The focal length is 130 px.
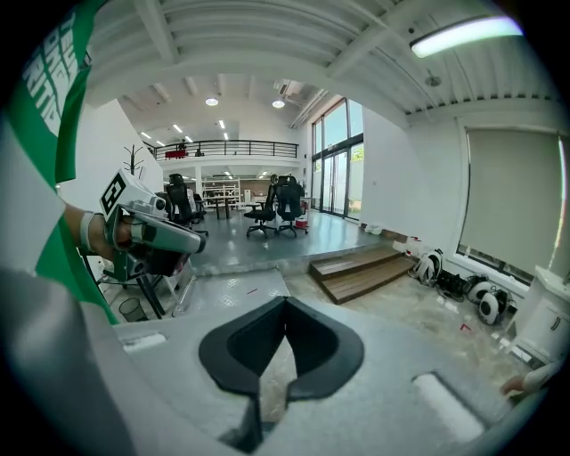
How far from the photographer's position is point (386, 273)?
5.280ft

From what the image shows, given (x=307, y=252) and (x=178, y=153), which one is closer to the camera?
(x=307, y=252)

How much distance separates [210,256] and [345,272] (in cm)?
184.2

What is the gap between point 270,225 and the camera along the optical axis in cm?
311.2

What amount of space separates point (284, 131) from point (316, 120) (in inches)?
75.84

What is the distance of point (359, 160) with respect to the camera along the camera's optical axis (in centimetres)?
356.1

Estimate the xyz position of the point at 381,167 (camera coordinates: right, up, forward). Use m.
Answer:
(2.234, 1.484, 2.587)

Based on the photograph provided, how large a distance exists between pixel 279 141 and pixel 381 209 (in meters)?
6.33

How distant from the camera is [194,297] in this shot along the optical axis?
108.2 centimetres

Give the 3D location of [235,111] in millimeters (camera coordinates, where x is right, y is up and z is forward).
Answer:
(-2559, 6012, 5184)

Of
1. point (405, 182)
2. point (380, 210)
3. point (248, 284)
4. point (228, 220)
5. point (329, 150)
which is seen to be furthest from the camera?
point (329, 150)

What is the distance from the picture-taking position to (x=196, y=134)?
5323mm

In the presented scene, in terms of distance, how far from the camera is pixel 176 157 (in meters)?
5.11

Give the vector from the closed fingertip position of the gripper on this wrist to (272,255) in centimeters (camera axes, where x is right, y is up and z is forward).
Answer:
(-17.7, -27.9, 170.5)

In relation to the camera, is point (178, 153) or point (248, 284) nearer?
point (248, 284)

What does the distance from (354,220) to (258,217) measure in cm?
304.0

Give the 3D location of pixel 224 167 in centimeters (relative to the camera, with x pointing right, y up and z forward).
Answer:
(-332.4, 341.6, 647.6)

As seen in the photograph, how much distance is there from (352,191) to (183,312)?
190.82 inches

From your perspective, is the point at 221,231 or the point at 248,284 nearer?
the point at 248,284

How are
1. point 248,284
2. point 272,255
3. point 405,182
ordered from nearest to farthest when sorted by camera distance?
point 248,284 → point 272,255 → point 405,182

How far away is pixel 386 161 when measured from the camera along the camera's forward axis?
2436 millimetres

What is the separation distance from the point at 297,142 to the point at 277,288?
786.4 cm

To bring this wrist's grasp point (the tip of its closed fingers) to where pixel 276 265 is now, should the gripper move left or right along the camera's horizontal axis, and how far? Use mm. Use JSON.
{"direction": "left", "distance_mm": 121}

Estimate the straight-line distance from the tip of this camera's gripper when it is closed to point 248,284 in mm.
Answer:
1416

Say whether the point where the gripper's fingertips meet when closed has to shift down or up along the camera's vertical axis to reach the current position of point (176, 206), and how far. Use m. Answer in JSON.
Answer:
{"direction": "up", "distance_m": 0.477}

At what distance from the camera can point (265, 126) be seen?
6.00 meters

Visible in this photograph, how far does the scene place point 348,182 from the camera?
4139mm
